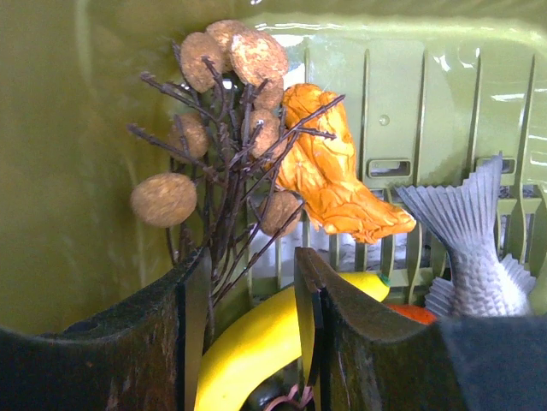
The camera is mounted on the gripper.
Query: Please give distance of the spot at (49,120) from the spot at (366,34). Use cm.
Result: 15.9 cm
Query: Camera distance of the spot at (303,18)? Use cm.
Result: 18.2 cm
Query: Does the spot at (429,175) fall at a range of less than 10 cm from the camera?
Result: No
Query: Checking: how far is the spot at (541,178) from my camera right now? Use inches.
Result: 8.6 in
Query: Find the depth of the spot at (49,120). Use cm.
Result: 8.7 cm
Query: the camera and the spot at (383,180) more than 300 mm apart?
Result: No
